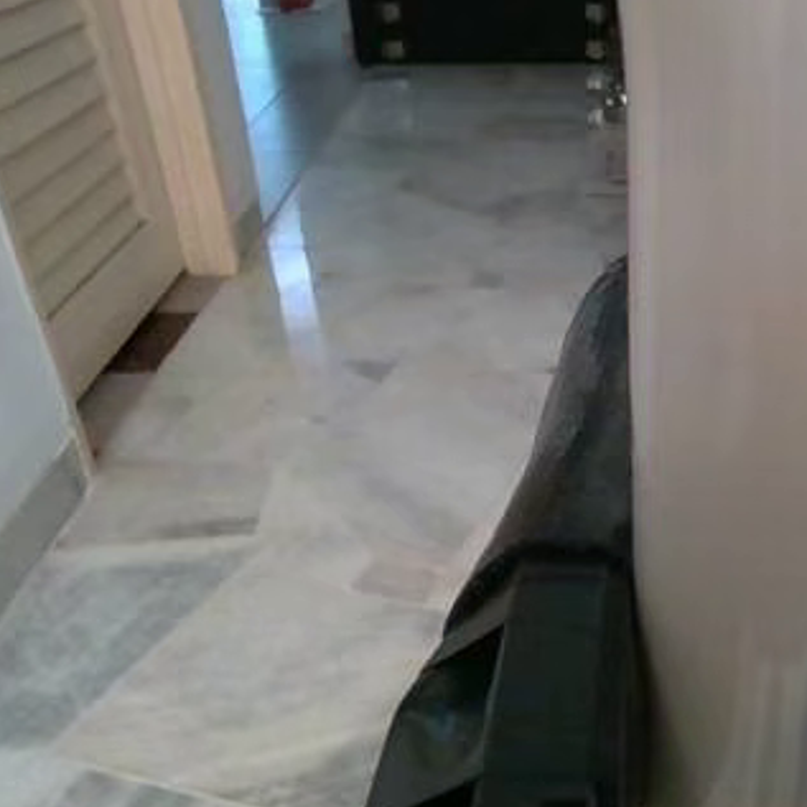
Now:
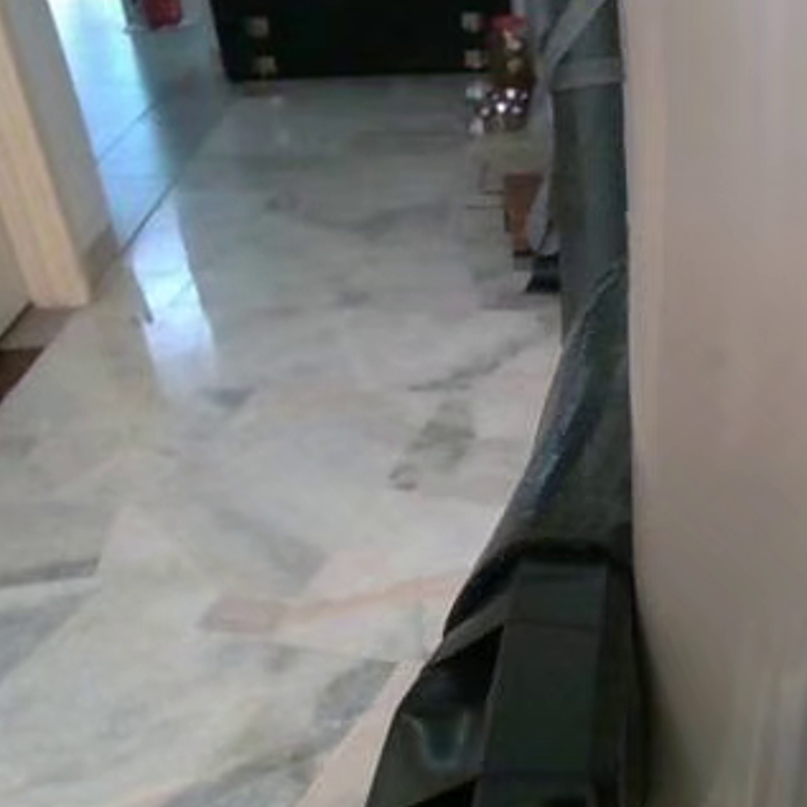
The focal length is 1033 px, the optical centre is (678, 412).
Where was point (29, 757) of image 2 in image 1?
[203, 702]
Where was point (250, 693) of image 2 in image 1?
[407, 657]
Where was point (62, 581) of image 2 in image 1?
[225, 537]
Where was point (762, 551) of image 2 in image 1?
moved
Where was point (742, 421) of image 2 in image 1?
moved
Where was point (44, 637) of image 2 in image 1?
[211, 589]
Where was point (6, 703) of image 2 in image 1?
[179, 649]
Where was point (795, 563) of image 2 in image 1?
moved
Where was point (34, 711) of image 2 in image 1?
[205, 658]
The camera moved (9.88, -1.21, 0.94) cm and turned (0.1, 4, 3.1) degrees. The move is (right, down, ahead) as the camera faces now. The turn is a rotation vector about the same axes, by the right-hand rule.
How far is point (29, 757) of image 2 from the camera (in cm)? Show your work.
In image 1: (203, 702)
Lens distortion: small
Without the rotation = (203, 702) rotated by (-0.1, -4, -3.1) degrees = (130, 742)
Disparity in x = 130 - 29 = 101 px
Pixels from centre = 130 - 678 = -548 px
Depth = (focal length * move right - pixels from centre * move ahead) / disparity = (1033 * 9.88 - (-548) * 0.94) / 101 = (10206.04 - (-515.12)) / 101 = 10721.16 / 101 = 106.2 cm
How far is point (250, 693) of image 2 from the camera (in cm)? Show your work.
In image 1: (407, 657)
Lens distortion: small
Without the rotation = (407, 657) rotated by (-0.1, -4, -3.1) degrees = (342, 681)
Disparity in x = 342 - 250 = 92 px
Pixels from centre = 342 - 678 = -336 px
Depth = (focal length * move right - pixels from centre * move ahead) / disparity = (1033 * 9.88 - (-336) * 0.94) / 92 = (10206.04 - (-315.84)) / 92 = 10521.88 / 92 = 114.4 cm
